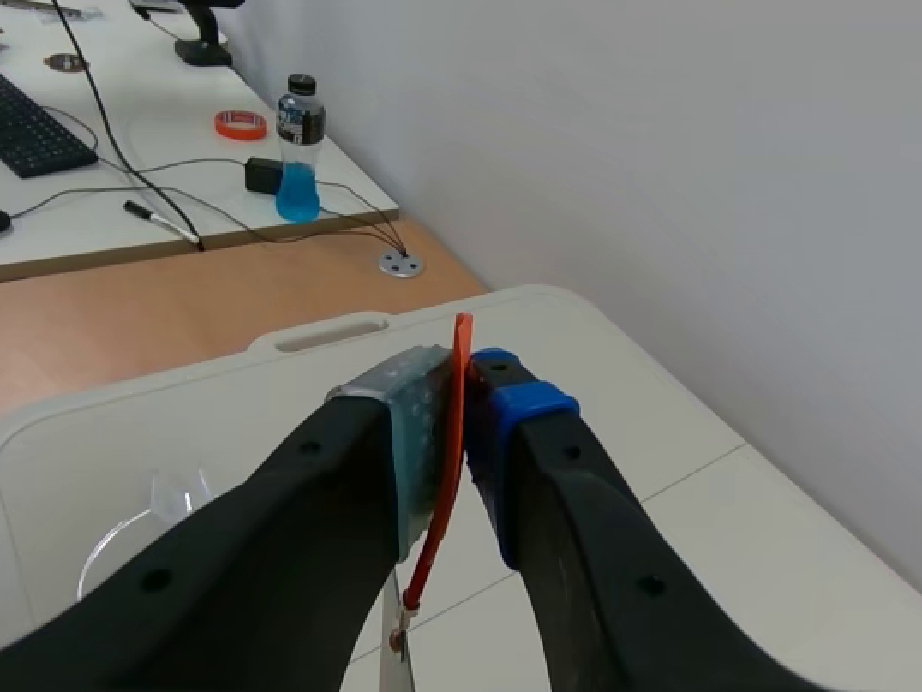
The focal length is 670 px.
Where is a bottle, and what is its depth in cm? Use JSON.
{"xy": [300, 113], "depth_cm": 96.3}
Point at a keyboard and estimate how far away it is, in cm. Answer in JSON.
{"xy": [29, 141], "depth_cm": 102.8}
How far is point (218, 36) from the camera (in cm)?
146.8
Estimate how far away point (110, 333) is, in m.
0.81
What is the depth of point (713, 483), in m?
0.57
